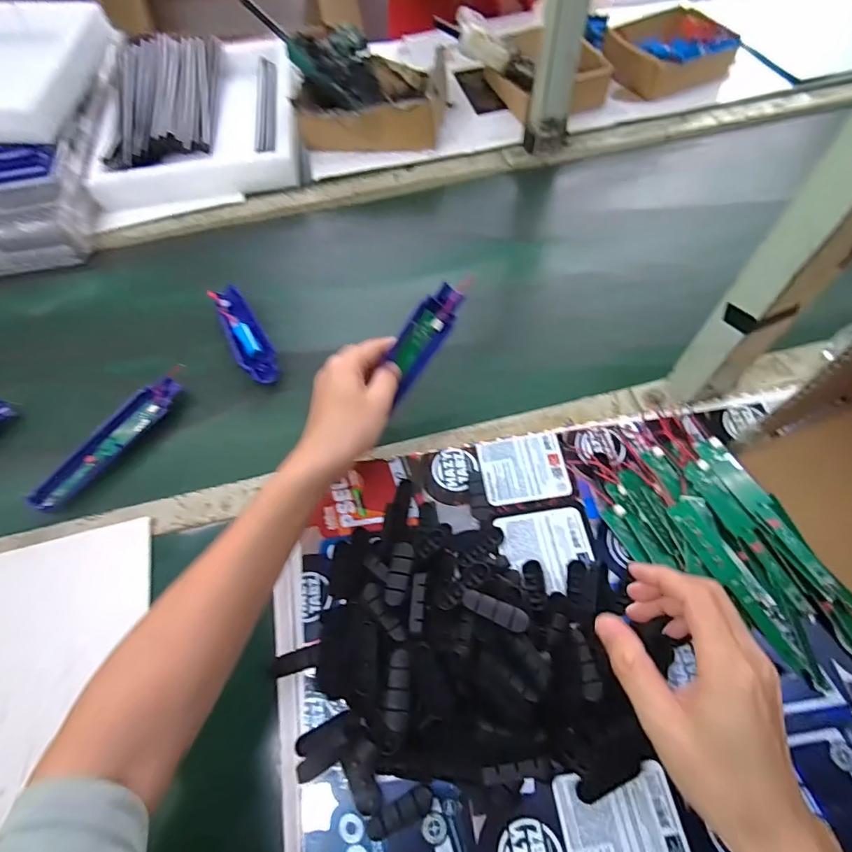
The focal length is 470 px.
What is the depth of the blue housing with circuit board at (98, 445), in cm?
49.2
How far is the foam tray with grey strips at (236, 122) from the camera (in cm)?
75.3
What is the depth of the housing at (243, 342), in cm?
55.6
